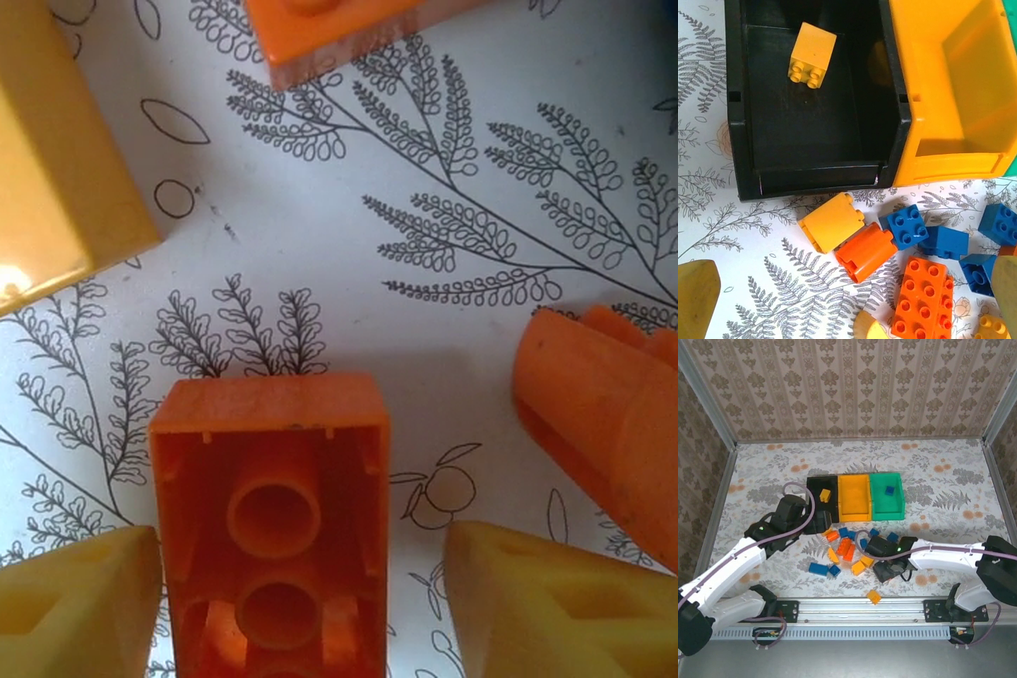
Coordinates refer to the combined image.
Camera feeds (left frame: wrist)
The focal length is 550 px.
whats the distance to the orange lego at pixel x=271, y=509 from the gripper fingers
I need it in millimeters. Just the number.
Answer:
15
